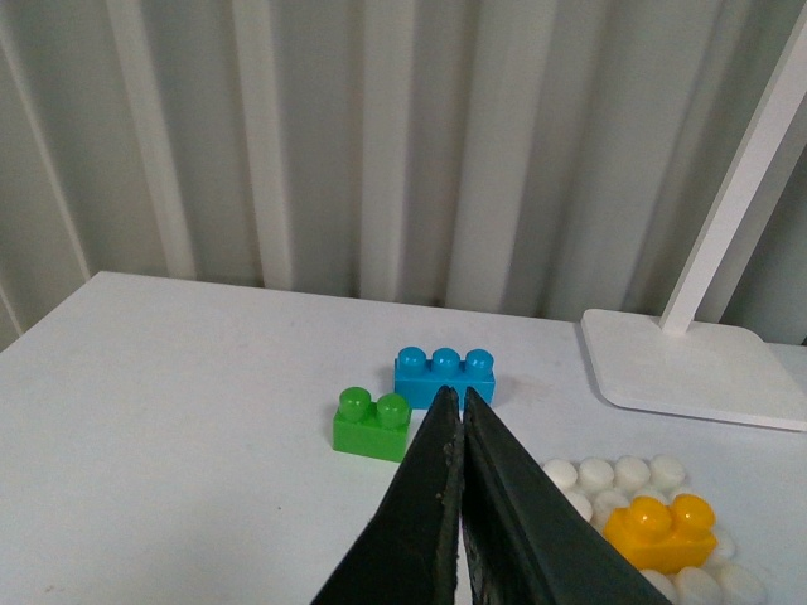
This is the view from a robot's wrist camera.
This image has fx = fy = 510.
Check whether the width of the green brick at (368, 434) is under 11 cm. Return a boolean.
True
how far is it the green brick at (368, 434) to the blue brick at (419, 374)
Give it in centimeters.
About 7.8 cm
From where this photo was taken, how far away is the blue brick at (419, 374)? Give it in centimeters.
About 47.1 cm
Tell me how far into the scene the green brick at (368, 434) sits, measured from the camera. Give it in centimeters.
About 42.3 cm
